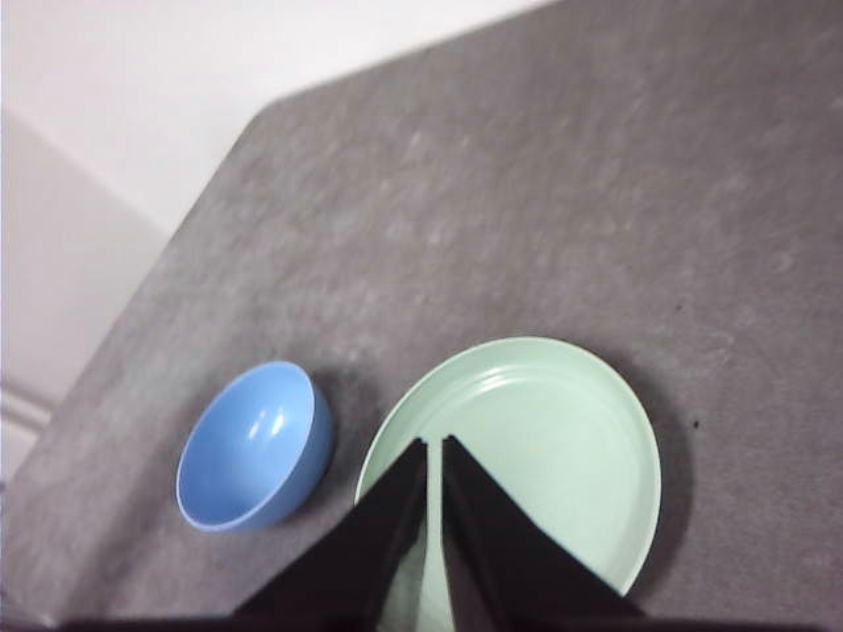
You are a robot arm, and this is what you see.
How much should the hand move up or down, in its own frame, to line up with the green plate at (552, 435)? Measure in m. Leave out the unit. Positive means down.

0.137

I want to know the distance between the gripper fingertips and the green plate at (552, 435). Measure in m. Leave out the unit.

0.271

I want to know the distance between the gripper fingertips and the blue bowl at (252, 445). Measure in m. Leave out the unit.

0.421

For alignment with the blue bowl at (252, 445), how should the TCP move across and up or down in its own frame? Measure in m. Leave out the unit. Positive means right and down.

-0.153, 0.216

